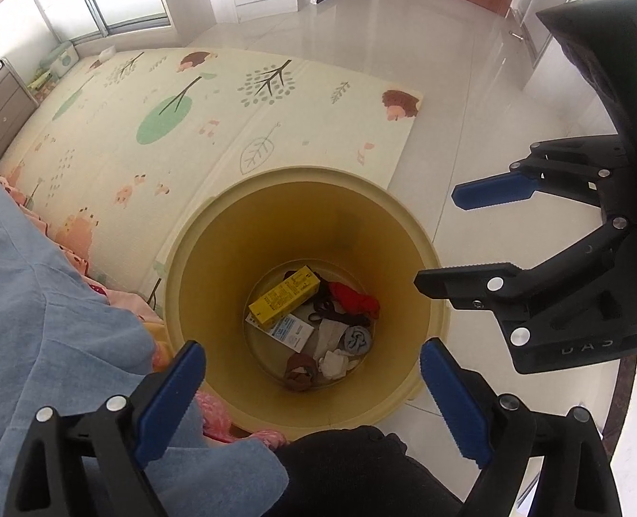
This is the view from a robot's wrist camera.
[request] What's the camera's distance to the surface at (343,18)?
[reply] 93 cm
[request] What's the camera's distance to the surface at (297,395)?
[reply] 40 cm
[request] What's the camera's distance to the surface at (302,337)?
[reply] 48 cm
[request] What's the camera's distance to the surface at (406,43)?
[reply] 86 cm
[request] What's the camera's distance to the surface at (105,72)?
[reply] 86 cm
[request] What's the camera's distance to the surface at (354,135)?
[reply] 67 cm
